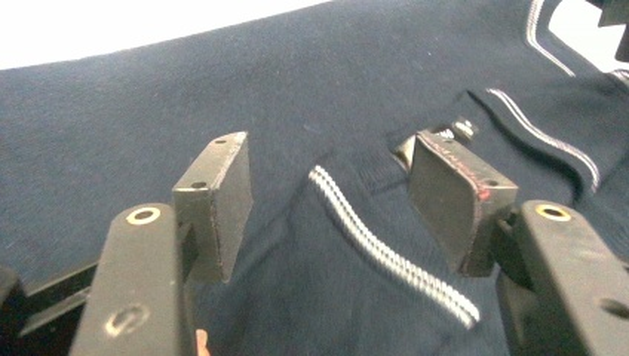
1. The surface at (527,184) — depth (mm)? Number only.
205
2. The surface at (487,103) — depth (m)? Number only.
0.241
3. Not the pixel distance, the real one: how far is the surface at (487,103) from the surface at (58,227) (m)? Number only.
0.272
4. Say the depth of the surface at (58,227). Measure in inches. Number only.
5.4
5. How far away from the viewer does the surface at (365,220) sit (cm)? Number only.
16.9
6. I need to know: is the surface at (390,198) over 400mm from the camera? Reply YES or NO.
NO
